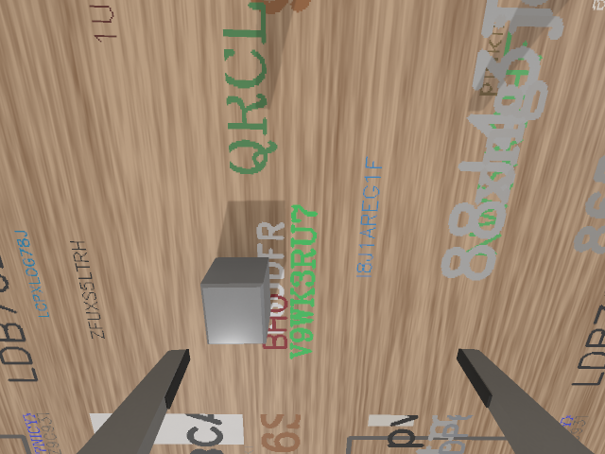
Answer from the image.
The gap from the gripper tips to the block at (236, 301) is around 6cm.
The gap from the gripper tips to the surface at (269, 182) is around 10cm.
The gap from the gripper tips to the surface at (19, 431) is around 27cm.
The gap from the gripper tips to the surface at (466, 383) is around 17cm.
